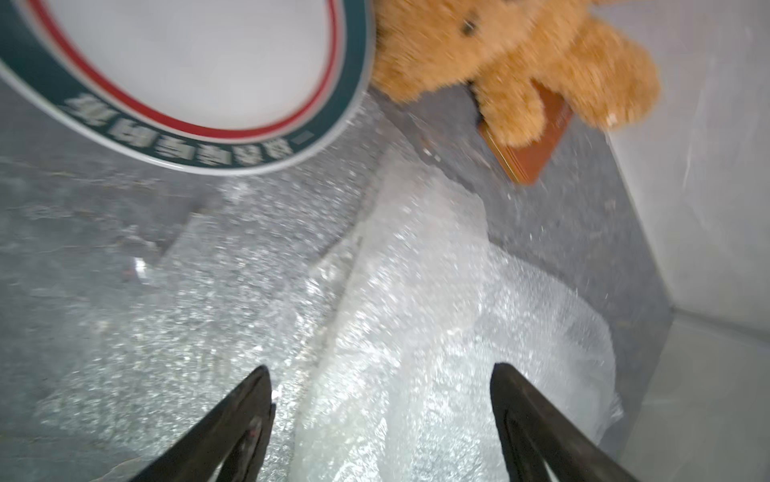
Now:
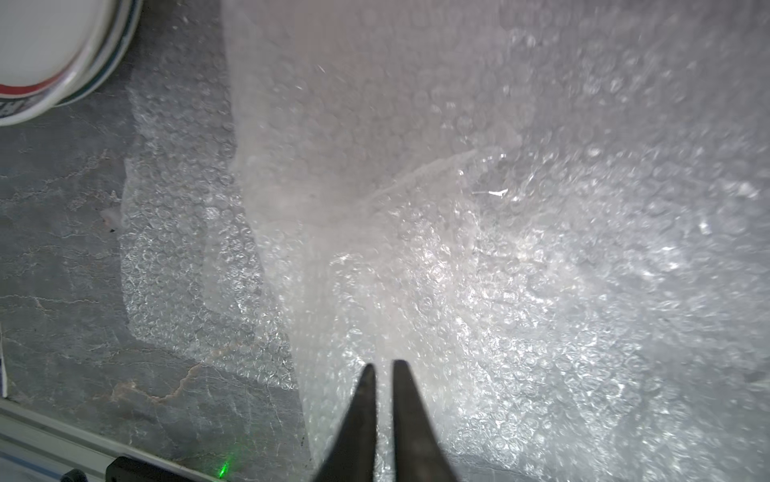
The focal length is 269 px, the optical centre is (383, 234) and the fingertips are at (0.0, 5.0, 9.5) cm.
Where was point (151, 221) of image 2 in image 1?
[187, 285]
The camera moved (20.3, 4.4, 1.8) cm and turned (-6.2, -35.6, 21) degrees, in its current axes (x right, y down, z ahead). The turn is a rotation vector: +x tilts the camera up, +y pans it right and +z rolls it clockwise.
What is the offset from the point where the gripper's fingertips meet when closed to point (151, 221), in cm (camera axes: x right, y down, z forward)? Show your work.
In image 1: (187, 285)
Lens distortion: small
Corrected for the turn = (187, 285) rotated by (6.2, 35.6, -21) degrees = (398, 275)
Shift in x = 398 - 151 = 247 px
Pixels from centre = 398 - 383 = 15 px
Depth = (focal length * move right - pixels from centre * move ahead) / shift = (269 * 20.3 - 15 * 1.8) / 247 = (5460.7 - 27) / 247 = 5433.7 / 247 = 22.0 cm
Right of the camera = (x - centre x) * depth / focal length = (151 - 383) * 22.0 / 269 = -19.0 cm
Down from the camera = (y - centre y) * depth / focal length = (221 - 234) * 22.0 / 269 = -1.1 cm
From the fingertips = (right, down, depth) - fingertips = (-19.0, -1.1, 22.0) - (0.0, 5.0, 9.5) = (-19.0, -6.1, 12.5) cm
Would the fingertips close on that exact spot? no
